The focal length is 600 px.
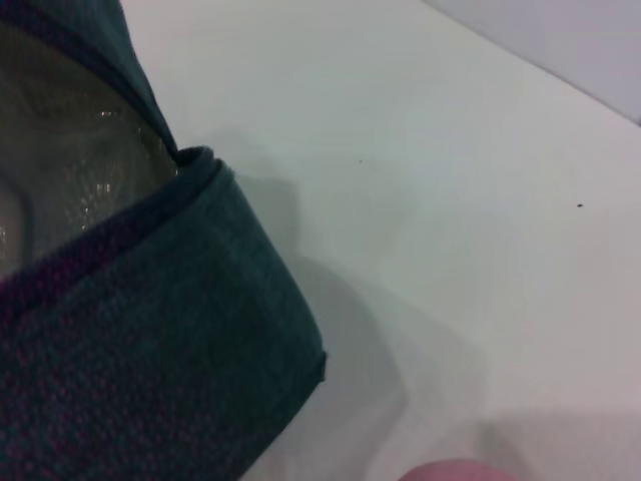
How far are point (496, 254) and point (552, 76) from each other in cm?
12.9

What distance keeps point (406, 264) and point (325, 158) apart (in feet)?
0.265

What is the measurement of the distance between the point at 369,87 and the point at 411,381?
0.186 meters

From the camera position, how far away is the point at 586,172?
1.024 feet

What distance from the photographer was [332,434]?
0.790ft

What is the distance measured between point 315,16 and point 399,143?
12.9 centimetres

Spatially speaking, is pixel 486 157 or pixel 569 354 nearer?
pixel 569 354

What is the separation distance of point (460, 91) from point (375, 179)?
0.083 meters

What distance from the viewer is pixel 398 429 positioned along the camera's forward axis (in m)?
0.241

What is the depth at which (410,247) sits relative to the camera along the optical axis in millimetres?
292

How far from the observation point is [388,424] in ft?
0.794

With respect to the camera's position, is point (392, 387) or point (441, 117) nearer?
point (392, 387)

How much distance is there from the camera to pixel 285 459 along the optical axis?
0.774 feet

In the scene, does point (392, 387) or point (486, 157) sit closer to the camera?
point (392, 387)

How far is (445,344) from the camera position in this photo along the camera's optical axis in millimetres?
261

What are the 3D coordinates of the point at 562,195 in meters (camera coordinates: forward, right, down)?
(0.305, 0.117, -0.023)

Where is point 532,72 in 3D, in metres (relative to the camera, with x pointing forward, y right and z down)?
(0.356, 0.119, -0.099)

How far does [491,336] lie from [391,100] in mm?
157

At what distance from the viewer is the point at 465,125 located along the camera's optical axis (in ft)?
1.108

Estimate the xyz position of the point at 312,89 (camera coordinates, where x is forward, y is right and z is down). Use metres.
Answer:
(0.364, -0.009, -0.091)

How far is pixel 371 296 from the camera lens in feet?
0.910
